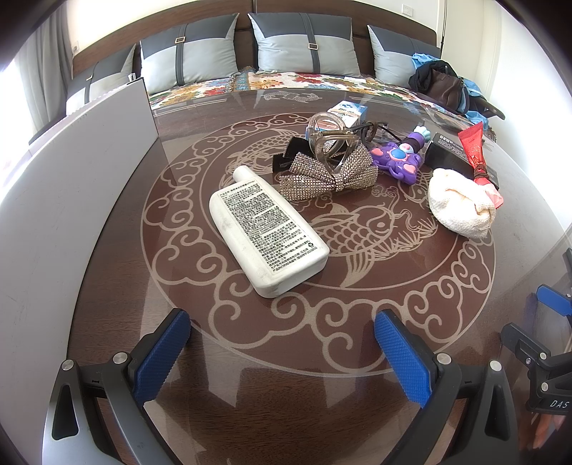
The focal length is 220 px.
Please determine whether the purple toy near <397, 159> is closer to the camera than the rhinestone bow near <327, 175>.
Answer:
nope
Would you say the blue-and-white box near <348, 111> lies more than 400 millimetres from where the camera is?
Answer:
nope
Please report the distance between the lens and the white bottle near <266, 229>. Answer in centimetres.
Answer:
13.1
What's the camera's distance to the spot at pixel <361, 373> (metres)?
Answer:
0.096
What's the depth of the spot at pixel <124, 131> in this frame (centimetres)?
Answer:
17.4
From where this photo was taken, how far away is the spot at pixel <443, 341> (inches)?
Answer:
3.9
